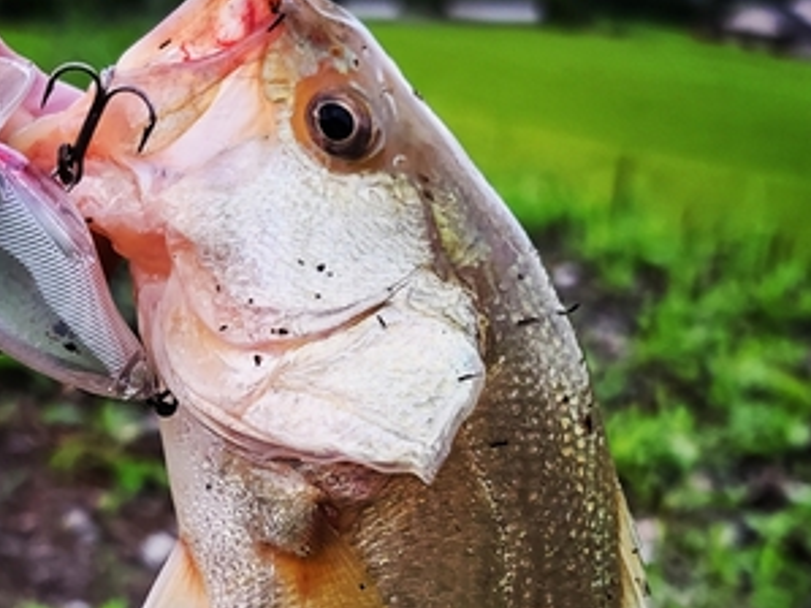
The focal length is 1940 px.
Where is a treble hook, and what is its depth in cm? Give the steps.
Pixel: (90, 120)
Edges: (63, 185), (112, 69)
Span in pixels = √((112 − 63)² + (185 − 69)²) = 126 px
Physical span ≈ 1.8 cm
Depth = focal length × physical span / span in pixels = 1940 × 1.8 / 126 = 27.7 cm
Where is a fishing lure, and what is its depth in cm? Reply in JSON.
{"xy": [14, 242], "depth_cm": 26.6}
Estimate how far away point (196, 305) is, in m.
0.287
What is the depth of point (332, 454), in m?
0.285
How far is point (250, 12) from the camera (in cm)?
28.6
